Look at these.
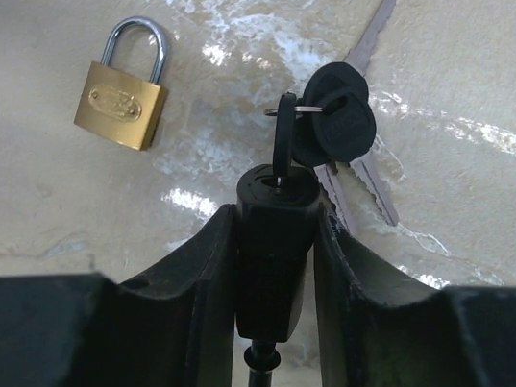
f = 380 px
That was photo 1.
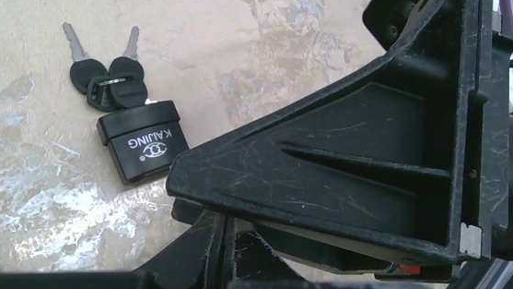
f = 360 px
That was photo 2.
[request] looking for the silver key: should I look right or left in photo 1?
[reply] right
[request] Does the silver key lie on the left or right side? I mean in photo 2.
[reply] left
